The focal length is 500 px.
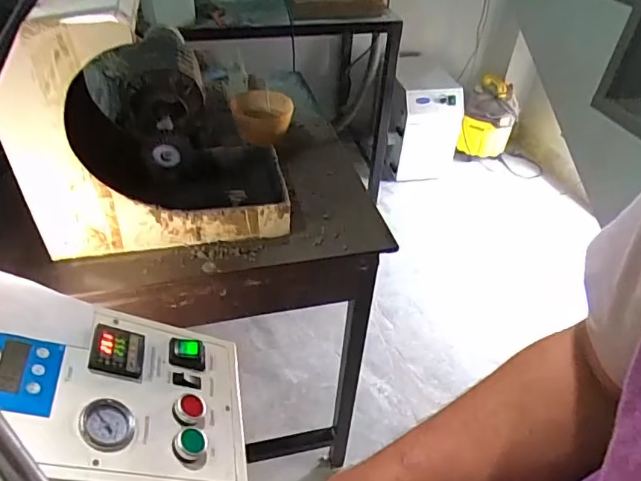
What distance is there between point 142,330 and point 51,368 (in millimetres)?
100

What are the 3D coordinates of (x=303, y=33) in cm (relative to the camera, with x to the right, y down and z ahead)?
(-5.5, -66.6, 164.2)

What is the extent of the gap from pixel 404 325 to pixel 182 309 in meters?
1.050

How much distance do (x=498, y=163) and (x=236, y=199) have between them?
1.814 metres

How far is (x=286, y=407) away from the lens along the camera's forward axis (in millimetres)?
1423

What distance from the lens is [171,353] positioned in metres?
0.518

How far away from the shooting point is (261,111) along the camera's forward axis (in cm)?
101.4

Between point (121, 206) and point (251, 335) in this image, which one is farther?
point (251, 335)

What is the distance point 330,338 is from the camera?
160.3 cm

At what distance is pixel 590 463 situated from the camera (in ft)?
1.121

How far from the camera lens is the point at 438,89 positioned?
2004 mm

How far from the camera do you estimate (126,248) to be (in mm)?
760

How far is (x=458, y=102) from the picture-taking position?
2.118 m

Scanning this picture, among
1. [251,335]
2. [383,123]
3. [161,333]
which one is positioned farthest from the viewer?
[383,123]

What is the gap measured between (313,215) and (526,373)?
0.532m

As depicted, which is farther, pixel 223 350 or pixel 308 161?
pixel 308 161

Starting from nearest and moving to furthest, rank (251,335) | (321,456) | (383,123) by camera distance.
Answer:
(321,456) → (251,335) → (383,123)

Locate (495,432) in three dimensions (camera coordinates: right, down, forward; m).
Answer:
(0.121, 0.133, 0.348)

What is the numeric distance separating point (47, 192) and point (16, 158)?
0.058 m

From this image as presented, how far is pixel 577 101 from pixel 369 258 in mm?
766

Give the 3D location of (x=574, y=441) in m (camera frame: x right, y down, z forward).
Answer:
(0.167, 0.133, 0.333)

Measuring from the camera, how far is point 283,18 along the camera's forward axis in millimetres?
1679
